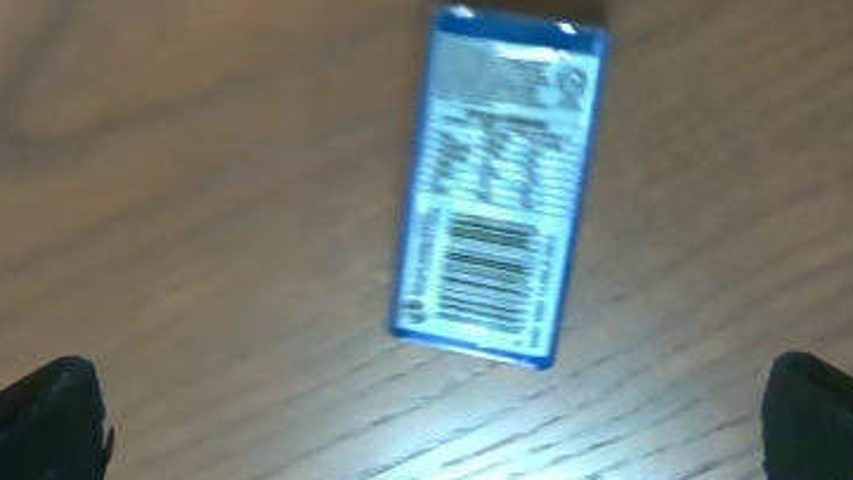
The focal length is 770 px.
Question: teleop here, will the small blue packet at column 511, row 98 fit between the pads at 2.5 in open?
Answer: Yes.

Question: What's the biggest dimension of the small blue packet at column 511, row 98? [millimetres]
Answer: 76 mm.

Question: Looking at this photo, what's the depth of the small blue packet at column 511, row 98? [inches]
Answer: 6.4 in.

